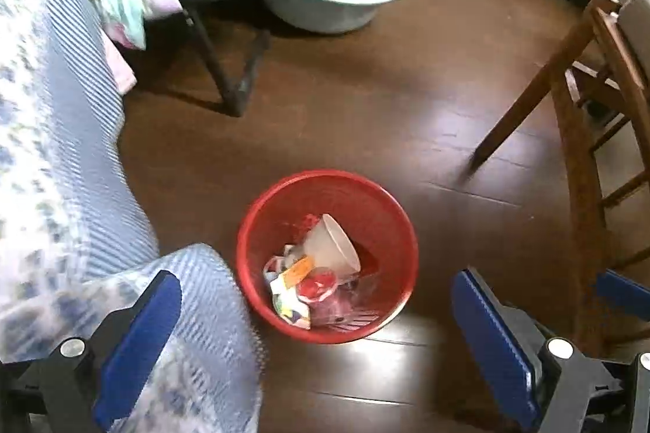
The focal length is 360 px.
Would the white paper cup turn out too wide for fingers spreading to 10 centimetres?
Answer:
Nope.
To move the red basket at <373, 218> onto the spot where the white paper cup at <331, 250> is, which way and how far in camera left/right, up/down and forward/back?
Answer:
5.7 centimetres left, 3.7 centimetres down, 2.2 centimetres back.
